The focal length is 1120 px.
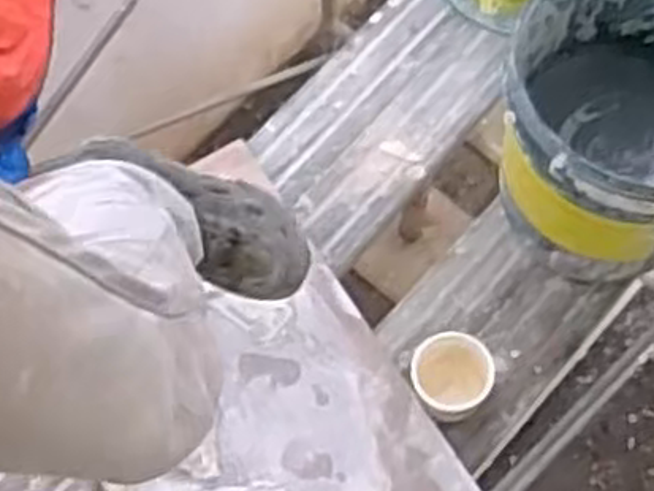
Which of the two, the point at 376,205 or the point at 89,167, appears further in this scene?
the point at 376,205

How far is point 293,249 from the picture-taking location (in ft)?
4.280

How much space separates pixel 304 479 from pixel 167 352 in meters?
0.600

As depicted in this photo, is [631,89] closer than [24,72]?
Yes

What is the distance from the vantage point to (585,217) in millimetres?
1276

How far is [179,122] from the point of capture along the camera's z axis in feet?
9.510

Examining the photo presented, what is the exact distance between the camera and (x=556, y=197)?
4.141 feet

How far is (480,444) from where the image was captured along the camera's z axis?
53.28 inches

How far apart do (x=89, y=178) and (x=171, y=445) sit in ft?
1.547

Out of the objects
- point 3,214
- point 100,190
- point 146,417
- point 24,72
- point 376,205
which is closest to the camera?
point 3,214

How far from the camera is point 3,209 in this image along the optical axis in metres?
0.654

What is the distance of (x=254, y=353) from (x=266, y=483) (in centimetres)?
15.6

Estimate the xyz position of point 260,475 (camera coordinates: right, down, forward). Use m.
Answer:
(-0.076, 0.267, 1.324)

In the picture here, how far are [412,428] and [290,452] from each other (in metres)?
0.146

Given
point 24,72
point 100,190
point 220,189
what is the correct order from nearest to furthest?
point 100,190 → point 220,189 → point 24,72

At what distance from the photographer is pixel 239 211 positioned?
4.157 feet

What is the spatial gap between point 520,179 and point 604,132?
137 mm

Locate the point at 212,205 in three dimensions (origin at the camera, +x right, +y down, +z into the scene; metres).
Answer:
(-0.125, -0.045, 1.261)

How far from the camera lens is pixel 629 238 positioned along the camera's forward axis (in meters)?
1.276

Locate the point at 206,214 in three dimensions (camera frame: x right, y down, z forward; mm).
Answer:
(-131, -34, 1258)

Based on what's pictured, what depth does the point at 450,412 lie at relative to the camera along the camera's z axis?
52.57 inches

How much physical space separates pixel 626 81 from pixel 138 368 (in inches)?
33.98

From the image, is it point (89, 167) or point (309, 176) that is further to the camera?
point (309, 176)
